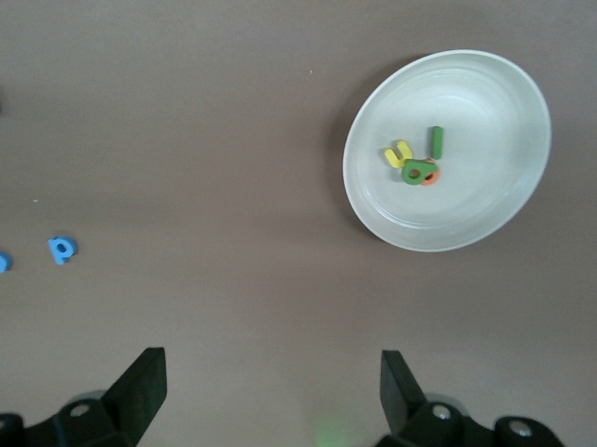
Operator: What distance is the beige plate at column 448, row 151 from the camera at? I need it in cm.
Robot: 36.9 cm.
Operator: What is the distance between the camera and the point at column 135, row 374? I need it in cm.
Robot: 12.5 cm.
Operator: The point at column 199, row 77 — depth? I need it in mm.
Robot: 346 mm.
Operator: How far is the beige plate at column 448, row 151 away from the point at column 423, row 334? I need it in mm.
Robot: 244 mm.
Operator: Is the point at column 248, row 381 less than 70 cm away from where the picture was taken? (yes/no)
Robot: Yes.
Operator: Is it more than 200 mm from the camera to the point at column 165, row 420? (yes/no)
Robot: Yes.
